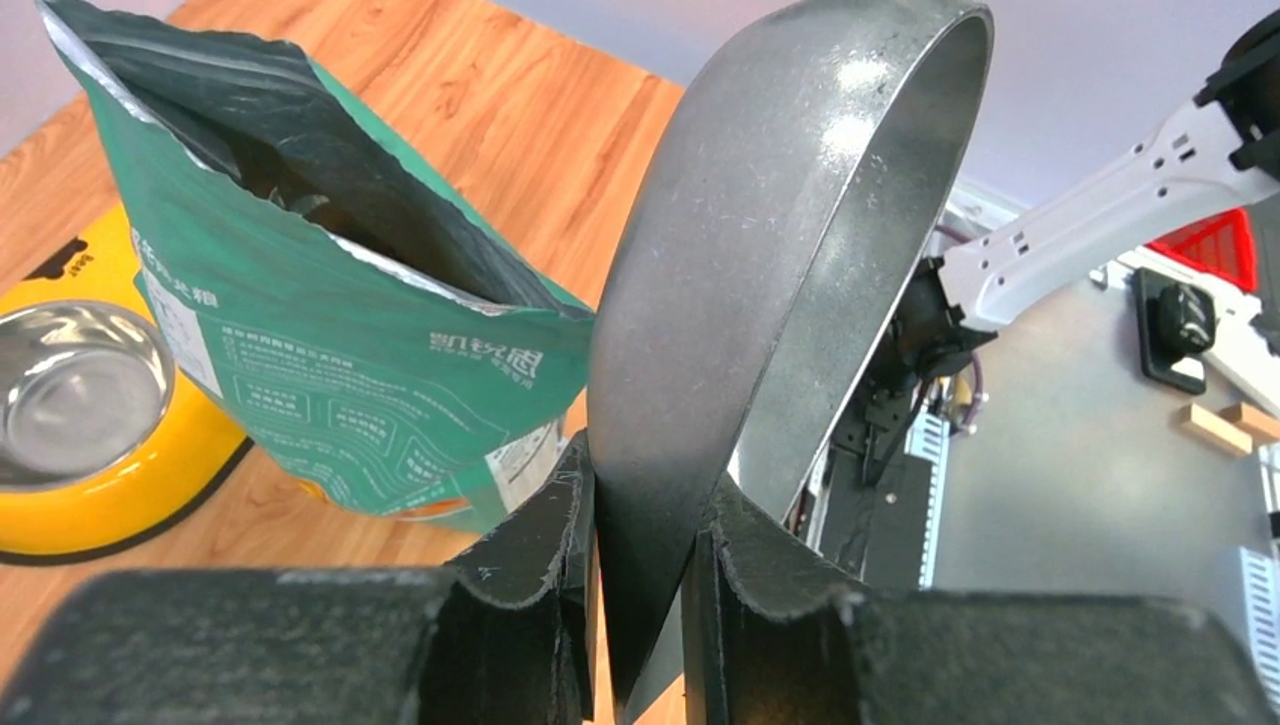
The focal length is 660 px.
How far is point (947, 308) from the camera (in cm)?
51.9
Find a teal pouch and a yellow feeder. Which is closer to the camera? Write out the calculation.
Teal pouch: at (370, 331), depth ≈ 22.5 cm
Yellow feeder: at (121, 449), depth ≈ 45.1 cm
Depths: 22.5 < 45.1
Answer: teal pouch
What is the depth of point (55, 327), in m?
0.461
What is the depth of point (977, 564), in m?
0.591
